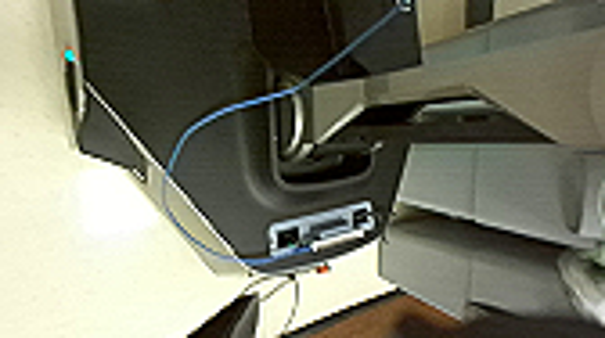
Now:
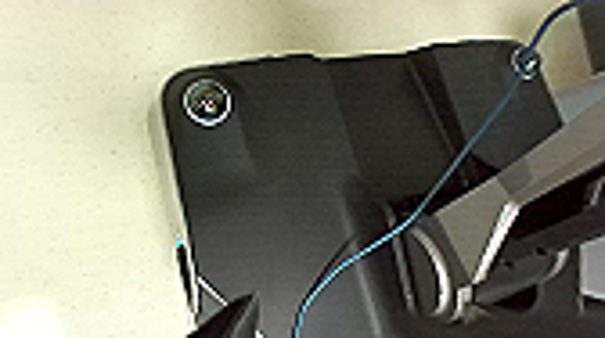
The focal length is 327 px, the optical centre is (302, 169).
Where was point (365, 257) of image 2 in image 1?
[248, 108]
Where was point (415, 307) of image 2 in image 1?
[277, 147]
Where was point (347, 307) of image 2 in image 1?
[223, 142]
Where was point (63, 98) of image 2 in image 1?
out of view
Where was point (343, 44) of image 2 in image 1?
out of view
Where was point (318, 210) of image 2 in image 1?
[210, 60]
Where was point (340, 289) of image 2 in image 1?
[220, 127]
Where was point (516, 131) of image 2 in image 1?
[385, 50]
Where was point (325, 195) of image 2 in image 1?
[219, 50]
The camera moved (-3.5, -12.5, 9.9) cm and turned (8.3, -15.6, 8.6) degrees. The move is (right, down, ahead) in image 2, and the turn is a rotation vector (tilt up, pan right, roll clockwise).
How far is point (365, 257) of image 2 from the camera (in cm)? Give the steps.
Same point in image 1: (248, 108)
Lens distortion: small
Corrected for the turn = (248, 108) rotated by (-8.3, 15.6, -8.6) degrees = (333, 158)
Parallax in y = 158 - 257 = -99 px
Pixels from centre = 158 - 169 = -11 px
Depth = (focal length * move down - pixels from centre * move ahead) / parallax = (327 * (-12.5) - (-11) * 9.9) / (-99) = (-4087.5 - (-108.9)) / (-99) = -3978.6 / (-99) = 40.2 cm
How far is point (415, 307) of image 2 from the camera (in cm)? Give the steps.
Same point in image 1: (277, 147)
Lens distortion: small
Corrected for the turn = (277, 147) rotated by (-8.3, 15.6, -8.6) degrees = (367, 192)
Parallax in y = 192 - 307 = -115 px
Pixels from centre = 192 - 169 = 23 px
Depth = (focal length * move down - pixels from centre * move ahead) / parallax = (327 * (-12.5) - 23 * 9.9) / (-115) = (-4087.5 - 227.7) / (-115) = -4315.2 / (-115) = 37.5 cm
